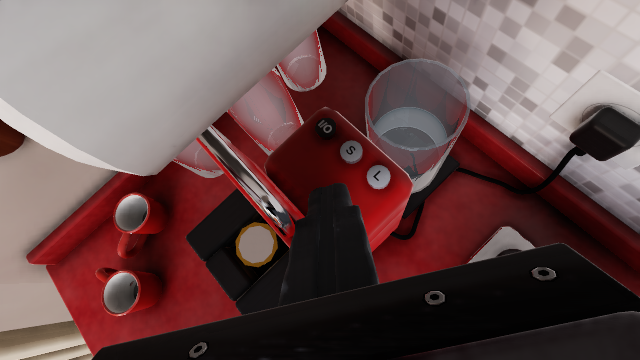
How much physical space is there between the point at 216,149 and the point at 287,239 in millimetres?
56

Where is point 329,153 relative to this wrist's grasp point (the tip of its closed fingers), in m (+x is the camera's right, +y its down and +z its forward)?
(0.001, -0.036, 0.083)

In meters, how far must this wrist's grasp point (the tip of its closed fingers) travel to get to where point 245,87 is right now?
0.09

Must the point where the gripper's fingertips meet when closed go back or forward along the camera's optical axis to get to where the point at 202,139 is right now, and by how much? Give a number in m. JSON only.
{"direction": "back", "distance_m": 0.034}

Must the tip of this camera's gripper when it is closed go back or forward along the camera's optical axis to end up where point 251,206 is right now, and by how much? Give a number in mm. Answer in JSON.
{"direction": "forward", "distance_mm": 83}

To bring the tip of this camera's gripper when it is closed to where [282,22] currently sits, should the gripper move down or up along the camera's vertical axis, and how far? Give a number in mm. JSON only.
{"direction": "up", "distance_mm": 62}

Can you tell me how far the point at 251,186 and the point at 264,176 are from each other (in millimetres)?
92

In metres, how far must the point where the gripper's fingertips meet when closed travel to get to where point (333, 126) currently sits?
0.10

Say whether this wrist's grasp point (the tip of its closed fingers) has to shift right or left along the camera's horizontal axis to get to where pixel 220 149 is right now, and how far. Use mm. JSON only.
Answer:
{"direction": "left", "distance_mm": 52}

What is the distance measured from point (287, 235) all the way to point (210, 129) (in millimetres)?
62

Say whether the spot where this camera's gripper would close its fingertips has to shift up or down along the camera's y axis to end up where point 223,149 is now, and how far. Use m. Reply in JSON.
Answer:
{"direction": "up", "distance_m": 0.028}

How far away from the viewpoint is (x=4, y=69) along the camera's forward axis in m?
0.07

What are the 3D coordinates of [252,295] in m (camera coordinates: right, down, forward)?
(-0.051, 0.088, 0.248)

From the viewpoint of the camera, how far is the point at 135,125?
8.8 cm

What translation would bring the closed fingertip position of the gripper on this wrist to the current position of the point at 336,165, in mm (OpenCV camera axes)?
(6, -26, 80)

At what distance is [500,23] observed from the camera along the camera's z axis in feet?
0.96

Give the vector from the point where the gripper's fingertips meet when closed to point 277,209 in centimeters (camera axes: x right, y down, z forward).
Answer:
(-2.5, -0.2, -4.8)

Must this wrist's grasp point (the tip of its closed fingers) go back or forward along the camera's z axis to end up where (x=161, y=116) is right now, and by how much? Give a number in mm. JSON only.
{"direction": "back", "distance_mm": 93}

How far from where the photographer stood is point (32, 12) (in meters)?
0.07

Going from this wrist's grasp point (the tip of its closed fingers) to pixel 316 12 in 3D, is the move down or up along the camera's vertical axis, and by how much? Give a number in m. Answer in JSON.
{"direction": "up", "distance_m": 0.069}
